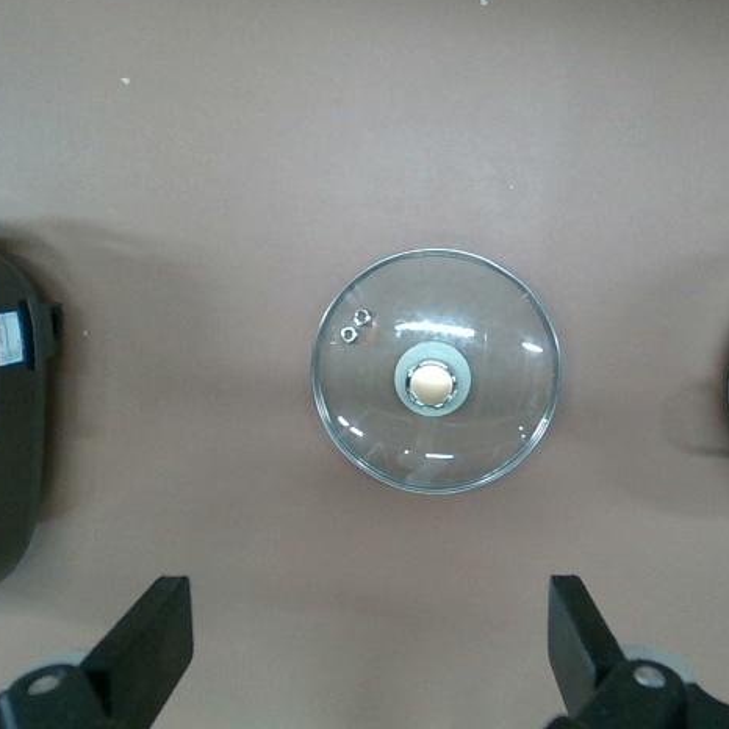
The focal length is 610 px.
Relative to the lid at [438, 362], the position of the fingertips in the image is lower.
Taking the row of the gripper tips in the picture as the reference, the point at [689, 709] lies below it.
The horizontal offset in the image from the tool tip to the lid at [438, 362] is 3.6 cm right.
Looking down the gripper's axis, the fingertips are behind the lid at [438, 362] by 40.2 cm.
